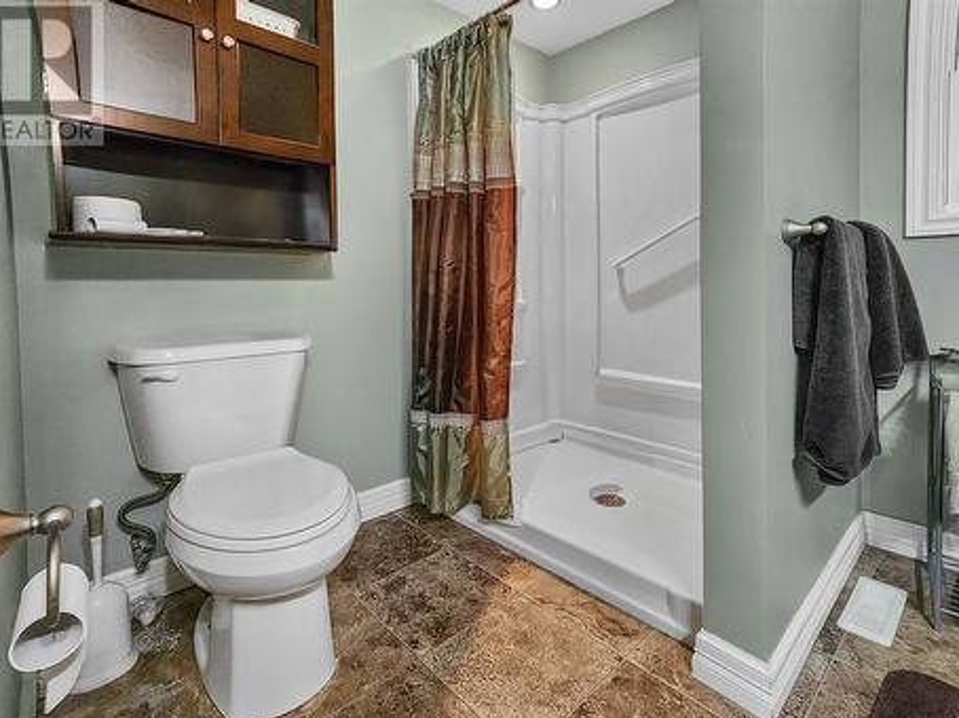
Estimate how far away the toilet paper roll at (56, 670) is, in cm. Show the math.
Opposite edges: (76, 565), (44, 712)
Real size ≈ 19.8 cm
Size in the image = sqrt((76 - 44)^2 + (712 - 565)^2) = 150 px
Focal length ≈ 520 px
Distance from the camera = focal length * real size / size in the image = 520 * 19.8 / 150 = 68.6 cm
